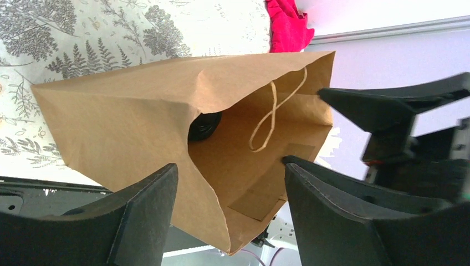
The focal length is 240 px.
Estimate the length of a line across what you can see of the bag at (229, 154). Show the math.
Real size ≈ 35.5 cm
Opposite edges: (66, 163), (318, 150)
Apparent size = √((318 - 66)² + (163 - 150)²) = 252 px
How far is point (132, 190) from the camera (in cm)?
9.6
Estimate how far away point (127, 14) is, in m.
0.395
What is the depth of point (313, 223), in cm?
9.8
